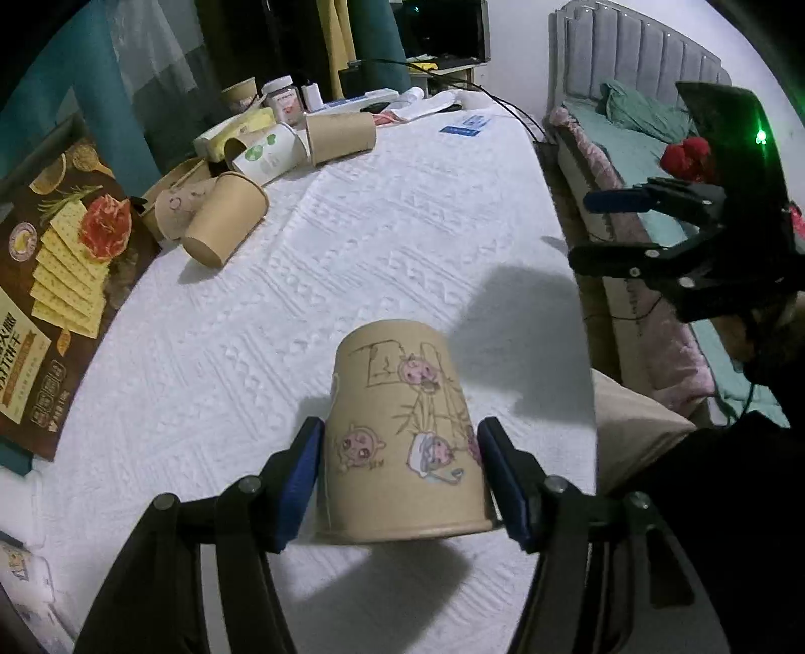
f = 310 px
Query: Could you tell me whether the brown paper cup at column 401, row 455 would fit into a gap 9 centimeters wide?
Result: yes
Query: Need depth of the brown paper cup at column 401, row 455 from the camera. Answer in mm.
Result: 83
